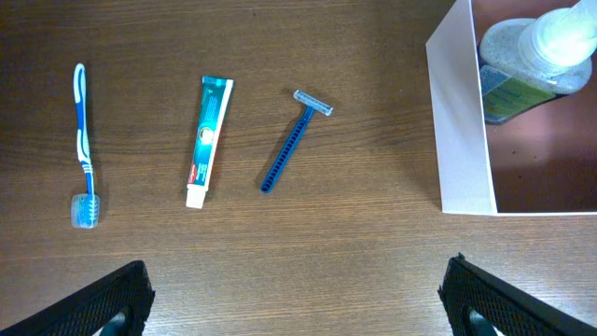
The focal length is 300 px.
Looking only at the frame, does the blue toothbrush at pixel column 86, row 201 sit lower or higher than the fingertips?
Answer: The blue toothbrush at pixel column 86, row 201 is higher in the frame.
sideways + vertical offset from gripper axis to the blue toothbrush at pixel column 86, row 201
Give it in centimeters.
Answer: Move the gripper 22.7 cm left and 10.0 cm down.
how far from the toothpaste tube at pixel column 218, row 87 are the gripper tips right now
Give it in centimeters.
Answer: 28.5 cm in a straight line.
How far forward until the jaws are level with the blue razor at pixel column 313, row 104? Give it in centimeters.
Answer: Around 25.0 cm forward.
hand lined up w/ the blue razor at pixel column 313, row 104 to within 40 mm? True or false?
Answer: True.
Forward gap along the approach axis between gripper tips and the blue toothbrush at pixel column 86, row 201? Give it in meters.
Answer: Something like 0.201 m.
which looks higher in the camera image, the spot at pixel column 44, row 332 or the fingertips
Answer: In the camera image, the fingertips appear higher than the spot at pixel column 44, row 332.
